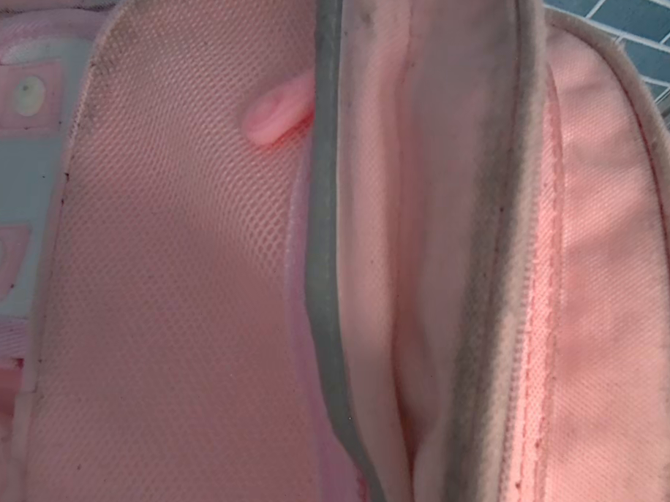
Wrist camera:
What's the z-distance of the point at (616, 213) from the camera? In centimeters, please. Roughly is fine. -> 10cm
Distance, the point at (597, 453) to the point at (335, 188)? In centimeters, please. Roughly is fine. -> 8cm
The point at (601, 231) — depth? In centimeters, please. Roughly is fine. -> 10cm
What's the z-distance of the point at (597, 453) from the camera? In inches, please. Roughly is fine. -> 3in
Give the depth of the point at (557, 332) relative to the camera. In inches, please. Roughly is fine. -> 4in
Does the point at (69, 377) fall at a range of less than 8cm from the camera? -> no
